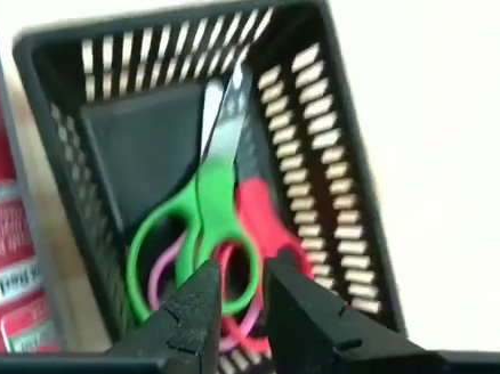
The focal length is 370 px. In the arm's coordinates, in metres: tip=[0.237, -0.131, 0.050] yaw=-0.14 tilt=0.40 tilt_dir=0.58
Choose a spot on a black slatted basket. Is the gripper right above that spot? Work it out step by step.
Black slatted basket: pixel (341, 194)
Going straight down, the gripper lands at: (200, 247)
Offset right in the image: about 0.058 m
Offset up in the image: about 0.021 m
Image right, in the arm's axes = (cos(yaw), sin(yaw)) = (cos(-0.14), sin(-0.14)) = (0.990, -0.140)
Image up, in the arm's axes = (-sin(yaw), cos(yaw)) = (0.140, 0.990)
Move = offset right * image right + offset up * image up = 0.058 * (0.990, -0.140) + 0.021 * (0.140, 0.990) = (0.060, 0.013) m
Goal = tip + move = (0.237, -0.131) + (0.060, 0.013) = (0.297, -0.118) m
Distance to move = sqrt(0.060^2 + 0.013^2) = 0.061 m
Lined up (within 0.02 m)? 0.061 >= 0.02, so no
